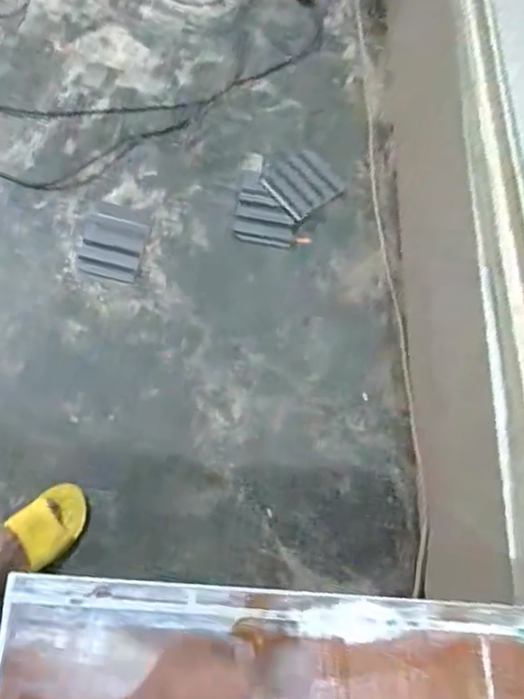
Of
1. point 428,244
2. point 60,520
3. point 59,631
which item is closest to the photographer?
point 59,631

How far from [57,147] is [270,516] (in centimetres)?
96.4

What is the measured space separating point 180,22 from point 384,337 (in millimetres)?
942

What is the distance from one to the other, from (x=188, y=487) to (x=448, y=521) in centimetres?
60.9

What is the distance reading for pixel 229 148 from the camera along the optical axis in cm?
136.9

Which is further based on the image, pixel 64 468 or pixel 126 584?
pixel 64 468

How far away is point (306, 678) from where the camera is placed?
0.637m

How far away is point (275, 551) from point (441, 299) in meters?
0.669

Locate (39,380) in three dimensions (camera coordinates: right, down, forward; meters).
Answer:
(-0.468, 0.067, 1.151)

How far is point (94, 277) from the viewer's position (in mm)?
1221

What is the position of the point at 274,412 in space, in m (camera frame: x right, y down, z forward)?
(0.023, 0.132, 1.192)

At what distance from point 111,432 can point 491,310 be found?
28.11 inches

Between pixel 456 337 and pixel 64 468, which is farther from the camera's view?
pixel 456 337

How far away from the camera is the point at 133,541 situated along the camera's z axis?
1.040 m

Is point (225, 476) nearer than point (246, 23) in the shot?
Yes

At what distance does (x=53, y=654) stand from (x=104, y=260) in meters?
0.829

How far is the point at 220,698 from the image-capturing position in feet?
1.572

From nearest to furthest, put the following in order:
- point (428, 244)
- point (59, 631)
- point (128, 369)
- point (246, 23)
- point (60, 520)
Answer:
point (59, 631) < point (60, 520) < point (128, 369) < point (428, 244) < point (246, 23)

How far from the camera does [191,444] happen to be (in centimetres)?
114.4

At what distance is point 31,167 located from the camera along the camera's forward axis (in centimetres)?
129.5

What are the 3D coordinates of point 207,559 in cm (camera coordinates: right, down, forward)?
(-10.5, 39.8, 106.0)

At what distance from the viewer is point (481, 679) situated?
2.149 feet

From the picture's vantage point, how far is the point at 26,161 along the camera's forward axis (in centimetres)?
130.0
